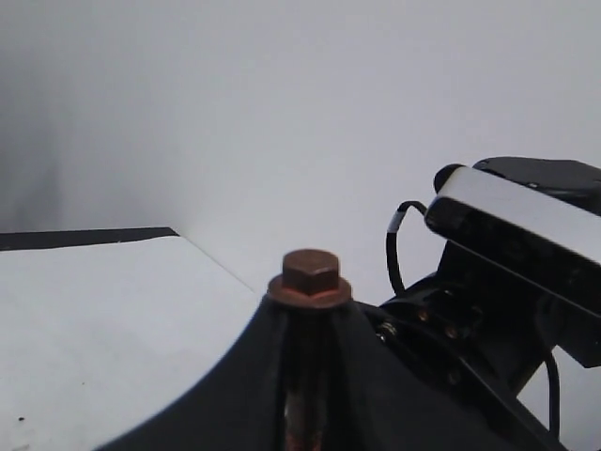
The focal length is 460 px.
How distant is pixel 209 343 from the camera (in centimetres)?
61.0

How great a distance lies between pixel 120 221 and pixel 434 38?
638mm

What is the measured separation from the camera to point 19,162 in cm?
95.3

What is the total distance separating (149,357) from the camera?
0.526 meters

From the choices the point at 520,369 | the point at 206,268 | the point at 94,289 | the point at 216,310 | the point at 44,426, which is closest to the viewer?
the point at 520,369

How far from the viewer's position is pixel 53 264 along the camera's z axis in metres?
0.597

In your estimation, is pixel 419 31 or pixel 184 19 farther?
pixel 184 19

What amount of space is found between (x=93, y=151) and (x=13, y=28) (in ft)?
0.982

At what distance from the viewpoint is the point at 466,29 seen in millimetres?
598

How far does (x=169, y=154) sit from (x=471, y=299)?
0.710 metres

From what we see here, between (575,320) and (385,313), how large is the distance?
0.301 ft

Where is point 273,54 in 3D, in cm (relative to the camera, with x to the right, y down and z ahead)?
(-4.3, -23.3, 72.0)

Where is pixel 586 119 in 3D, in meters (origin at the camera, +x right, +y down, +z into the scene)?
(0.338, -0.102, 0.555)

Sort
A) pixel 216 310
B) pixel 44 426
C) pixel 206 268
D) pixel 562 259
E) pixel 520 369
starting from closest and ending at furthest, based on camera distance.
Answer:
1. pixel 562 259
2. pixel 520 369
3. pixel 44 426
4. pixel 216 310
5. pixel 206 268

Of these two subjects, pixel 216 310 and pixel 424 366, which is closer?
pixel 424 366

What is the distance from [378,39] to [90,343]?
20.63 inches

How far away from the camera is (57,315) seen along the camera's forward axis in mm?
515

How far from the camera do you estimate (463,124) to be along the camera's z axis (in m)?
0.616

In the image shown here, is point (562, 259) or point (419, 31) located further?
point (419, 31)

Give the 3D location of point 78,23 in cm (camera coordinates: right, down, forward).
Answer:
(-41.2, -33.8, 86.7)

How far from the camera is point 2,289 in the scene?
0.508 meters

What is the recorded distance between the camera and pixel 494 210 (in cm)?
17.2
